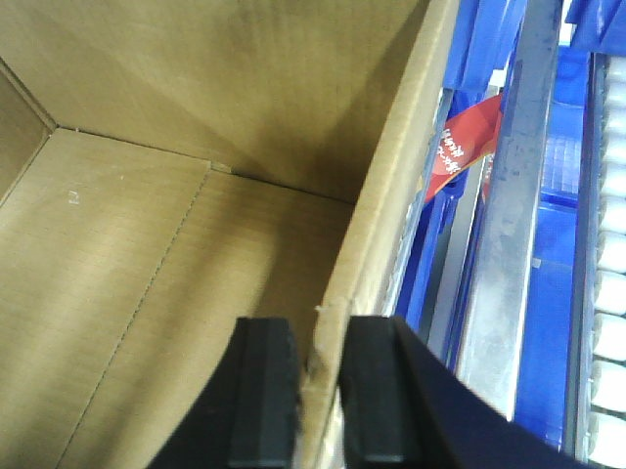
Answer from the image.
Give the depth of point (260, 120) relative to the camera. Measure in inches. Digits only. 11.7
Am I right that point (331, 443) is closer to the camera than point (583, 358), or not? (yes/no) yes
What's the distance between point (583, 358) and point (170, 205)? Measure in inches. Digits only. 12.1
Pick the nearer of point (502, 275) and point (376, 231). point (376, 231)
Given 20 inches, is point (259, 283) nearer the camera than that? (yes/no) yes
